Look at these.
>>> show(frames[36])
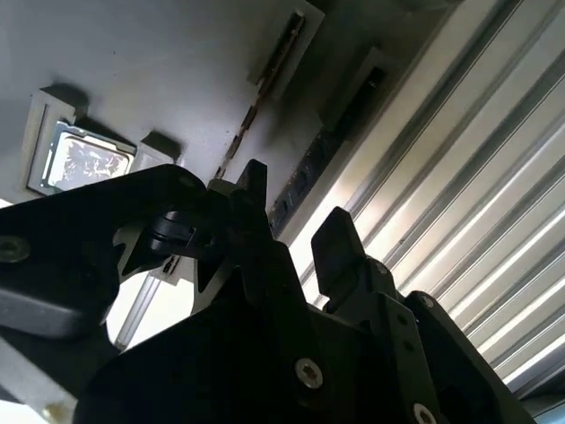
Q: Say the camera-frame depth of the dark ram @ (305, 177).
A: The camera's distance to the dark ram @ (305, 177) comes out to 16.8 cm.
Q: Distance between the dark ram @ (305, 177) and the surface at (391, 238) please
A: The estimated distance from the surface at (391, 238) to the dark ram @ (305, 177) is 7.1 cm.
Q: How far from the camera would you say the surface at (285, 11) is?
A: Seen from the camera, the surface at (285, 11) lies at a depth of 13.0 cm.
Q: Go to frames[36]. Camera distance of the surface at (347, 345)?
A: The camera's distance to the surface at (347, 345) comes out to 8.2 cm.
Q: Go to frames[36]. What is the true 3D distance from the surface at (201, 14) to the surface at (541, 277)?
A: A straight line from the surface at (201, 14) to the surface at (541, 277) would be 23.8 cm long.
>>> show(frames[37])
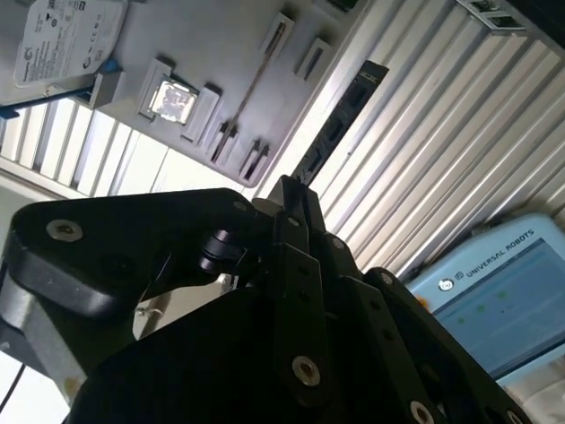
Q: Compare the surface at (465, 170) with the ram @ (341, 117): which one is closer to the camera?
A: Weighing the surface at (465, 170) against the ram @ (341, 117) for camera distance, the nearer is the ram @ (341, 117).
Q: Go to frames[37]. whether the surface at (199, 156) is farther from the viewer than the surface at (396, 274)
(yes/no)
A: No
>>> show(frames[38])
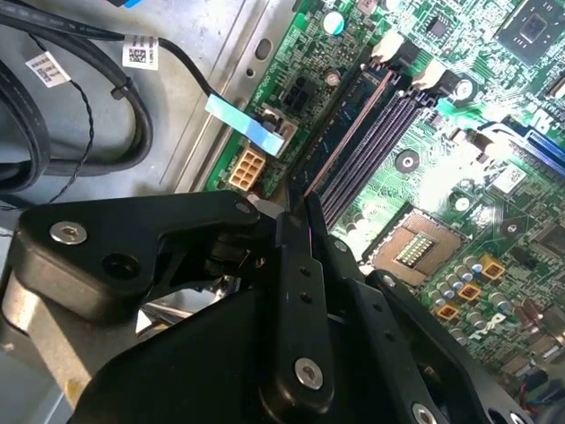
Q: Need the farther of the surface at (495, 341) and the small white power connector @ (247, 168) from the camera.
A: Between the surface at (495, 341) and the small white power connector @ (247, 168), the more distant from the lens is the surface at (495, 341).
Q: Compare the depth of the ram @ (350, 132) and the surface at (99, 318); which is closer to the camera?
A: Of the ram @ (350, 132) and the surface at (99, 318), nearest the camera position is the surface at (99, 318).
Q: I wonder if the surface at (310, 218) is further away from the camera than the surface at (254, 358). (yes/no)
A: Yes
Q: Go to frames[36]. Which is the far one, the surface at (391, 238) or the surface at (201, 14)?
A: Comparing the surface at (201, 14) and the surface at (391, 238), the more distant object is the surface at (391, 238).
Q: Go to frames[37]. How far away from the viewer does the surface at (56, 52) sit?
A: The camera is separated from the surface at (56, 52) by 22.9 cm.
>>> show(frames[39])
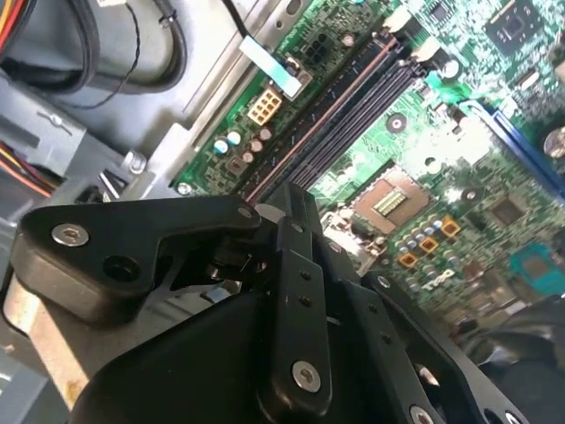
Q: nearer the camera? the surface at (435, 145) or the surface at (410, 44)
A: Between the surface at (435, 145) and the surface at (410, 44), the one that comes first in depth is the surface at (410, 44).
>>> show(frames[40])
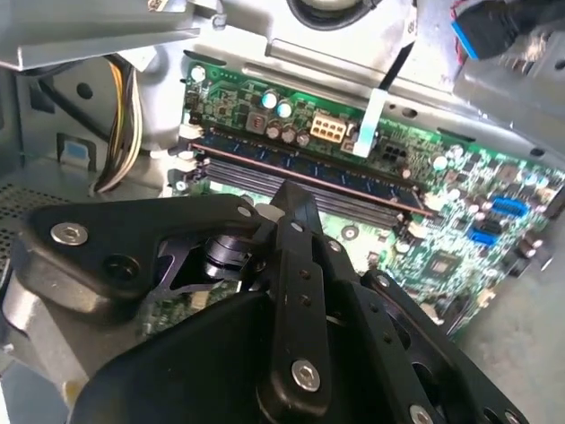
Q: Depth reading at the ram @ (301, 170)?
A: Judging by eye, the ram @ (301, 170) is 19.3 cm from the camera.
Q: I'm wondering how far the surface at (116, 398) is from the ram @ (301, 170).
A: The ram @ (301, 170) and the surface at (116, 398) are 15.4 cm apart.
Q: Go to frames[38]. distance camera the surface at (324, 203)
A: The surface at (324, 203) lies at roughly 17.9 cm from the camera.
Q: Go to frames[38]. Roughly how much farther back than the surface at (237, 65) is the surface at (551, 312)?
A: From the camera, the surface at (551, 312) is more distant than the surface at (237, 65) by 5.8 cm.
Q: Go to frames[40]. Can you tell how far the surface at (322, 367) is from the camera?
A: Relative to the camera, the surface at (322, 367) sits at a depth of 6.5 cm.
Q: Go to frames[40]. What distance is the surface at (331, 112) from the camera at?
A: From the lens, the surface at (331, 112) is about 20.7 cm away.
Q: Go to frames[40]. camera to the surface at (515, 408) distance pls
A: The depth of the surface at (515, 408) is 8.1 cm.
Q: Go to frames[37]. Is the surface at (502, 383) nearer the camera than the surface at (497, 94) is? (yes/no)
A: No
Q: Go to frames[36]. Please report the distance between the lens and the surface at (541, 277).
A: Seen from the camera, the surface at (541, 277) lies at a depth of 21.5 cm.
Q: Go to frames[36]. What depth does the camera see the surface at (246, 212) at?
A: The camera is separated from the surface at (246, 212) by 11.0 cm.
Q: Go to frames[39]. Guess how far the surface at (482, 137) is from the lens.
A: The surface at (482, 137) is at a depth of 21.3 cm.
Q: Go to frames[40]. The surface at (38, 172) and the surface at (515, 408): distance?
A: distance from the surface at (38, 172) to the surface at (515, 408) is roughly 26.9 cm
